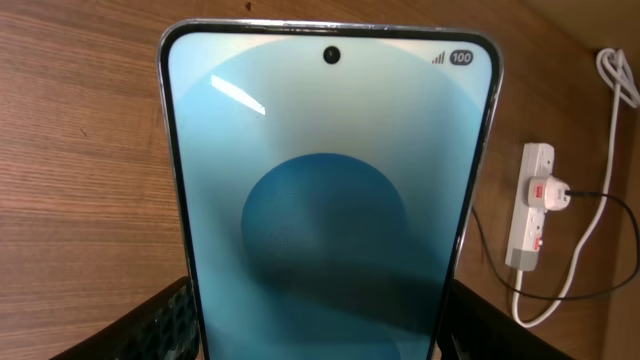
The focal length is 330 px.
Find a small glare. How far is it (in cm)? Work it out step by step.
Position in the image: (225, 86)
Endpoints: (211, 79), (264, 109)
Apparent size = √((264 - 211)² + (109 - 79)²) = 61 px
Real size ≈ 1.3 cm
Distance from the camera = focal length · real size / apparent size = 330 · 1.3 / 61 = 7.0 cm
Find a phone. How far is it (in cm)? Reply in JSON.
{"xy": [327, 114], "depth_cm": 7.1}
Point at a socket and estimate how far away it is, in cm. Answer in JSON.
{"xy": [538, 154], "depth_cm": 50.3}
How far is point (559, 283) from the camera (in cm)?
60.5
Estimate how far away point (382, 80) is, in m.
0.069
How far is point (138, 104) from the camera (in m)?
0.263
